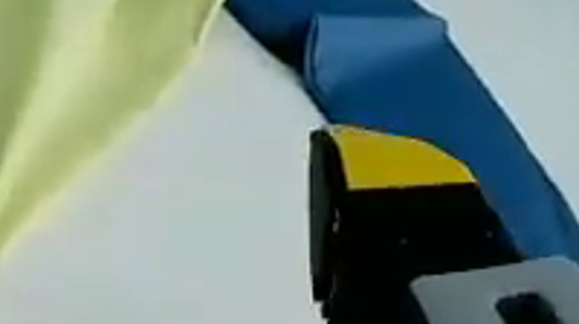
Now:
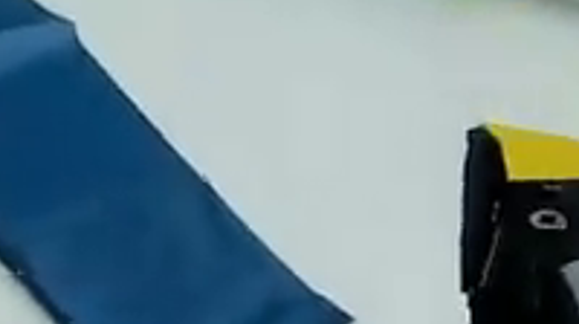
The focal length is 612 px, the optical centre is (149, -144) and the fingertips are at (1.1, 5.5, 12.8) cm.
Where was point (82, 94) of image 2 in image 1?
[455, 87]
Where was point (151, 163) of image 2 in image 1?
[516, 164]
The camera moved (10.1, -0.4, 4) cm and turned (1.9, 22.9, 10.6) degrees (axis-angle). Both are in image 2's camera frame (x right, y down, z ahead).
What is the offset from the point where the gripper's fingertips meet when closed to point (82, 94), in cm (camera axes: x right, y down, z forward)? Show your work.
In image 1: (455, 87)
Lens distortion: too large to triangulate
Estimated depth ≈ 29.2 cm
Right of the camera ≈ -3.4 cm
Down from the camera ≈ 12.0 cm
From the fingertips = (right, down, depth) - fingertips = (-3.4, 12.0, 29.2) - (1.1, 5.5, 12.8) = (-4.5, 6.5, 16.4) cm
If I closed now, would that point be between the fingertips? no
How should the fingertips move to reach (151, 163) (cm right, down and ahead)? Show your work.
In image 1: (516, 164)
Lens distortion: too large to triangulate
Estimated depth ≈ 25.0 cm
Right of the camera ≈ 0.1 cm
Down from the camera ≈ 13.8 cm
From the fingertips = (right, down, depth) - fingertips = (0.1, 13.8, 25.0) - (1.1, 5.5, 12.8) = (-1.0, 8.3, 12.2) cm
If I closed now, would that point be between the fingertips? no
